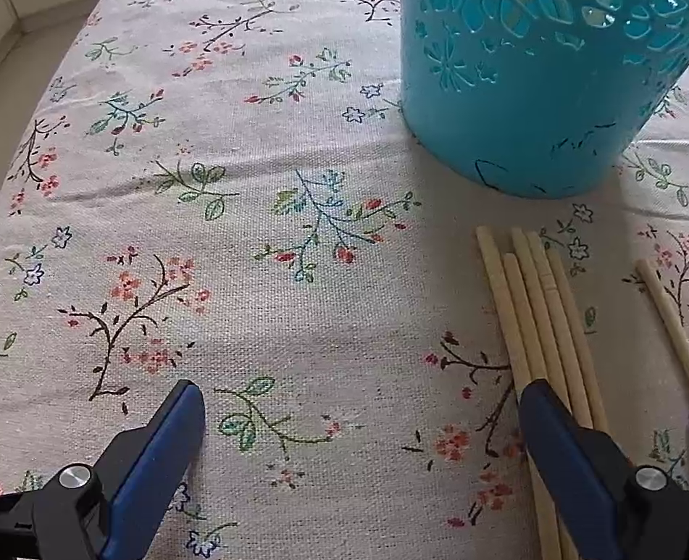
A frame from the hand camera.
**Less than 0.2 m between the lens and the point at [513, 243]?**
Yes

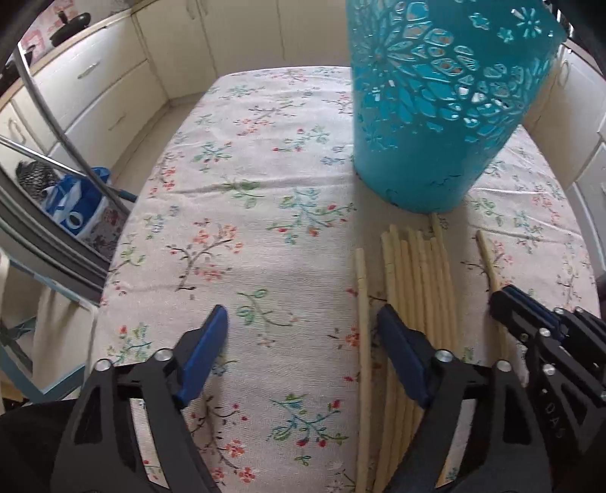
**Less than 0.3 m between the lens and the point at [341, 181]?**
Yes

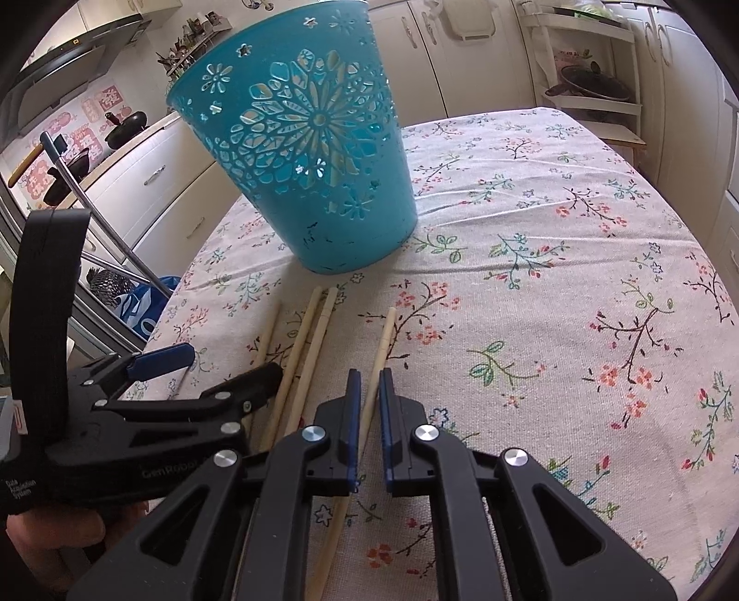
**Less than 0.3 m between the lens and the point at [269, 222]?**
Yes

